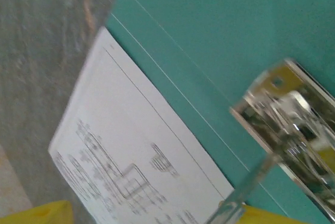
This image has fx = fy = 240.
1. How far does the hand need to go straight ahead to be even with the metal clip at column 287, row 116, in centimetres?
3.0 cm
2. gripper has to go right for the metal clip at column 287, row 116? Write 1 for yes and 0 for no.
1
